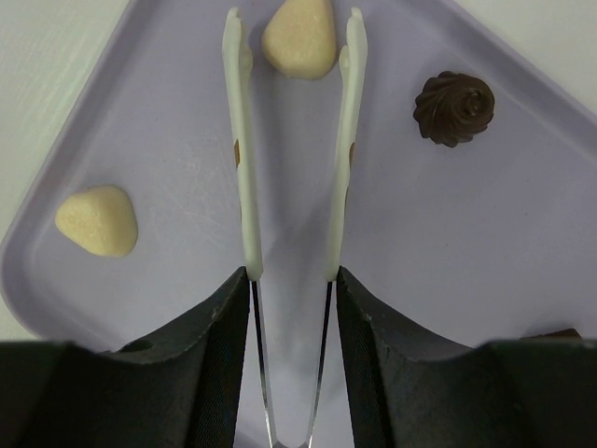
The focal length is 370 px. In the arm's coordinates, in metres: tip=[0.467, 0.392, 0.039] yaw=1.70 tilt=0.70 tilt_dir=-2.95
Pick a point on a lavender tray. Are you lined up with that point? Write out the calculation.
Lavender tray: pixel (420, 233)
Spot straight below the gripper: (295, 262)
Gap right in the picture ≈ 0.055 m
Gap up in the picture ≈ 0.014 m
Picture right, in the arm's axes = (cos(yaw), sin(yaw)) = (cos(1.70), sin(1.70)) = (-0.129, 0.992)
Picture up, in the arm's axes = (-sin(yaw), cos(yaw)) = (-0.992, -0.129)
Move = gap right · picture right + gap up · picture up = 0.055 · (-0.129, 0.992) + 0.014 · (-0.992, -0.129) = (-0.021, 0.053) m
New position = tip + move = (0.467, 0.392) + (-0.021, 0.053) = (0.446, 0.445) m
Distance to move = √((-0.021)² + 0.053²) = 0.057 m
Lined up (within 0.02 m)? 0.057 ≥ 0.02, so no
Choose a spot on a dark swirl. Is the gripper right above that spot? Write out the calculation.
Dark swirl: pixel (454, 107)
Spot straight below the gripper: (295, 262)
Gap right in the picture ≈ 0.061 m
Gap up in the picture ≈ 0.066 m
Picture right, in the arm's axes = (cos(yaw), sin(yaw)) = (cos(1.70), sin(1.70)) = (-0.129, 0.992)
Picture up, in the arm's axes = (-sin(yaw), cos(yaw)) = (-0.992, -0.129)
Move = gap right · picture right + gap up · picture up = 0.061 · (-0.129, 0.992) + 0.066 · (-0.992, -0.129) = (-0.073, 0.052) m
New position = tip + move = (0.467, 0.392) + (-0.073, 0.052) = (0.394, 0.444) m
Distance to move = √((-0.073)² + 0.052²) = 0.090 m
Lined up (within 0.02 m)? 0.090 ≥ 0.02, so no
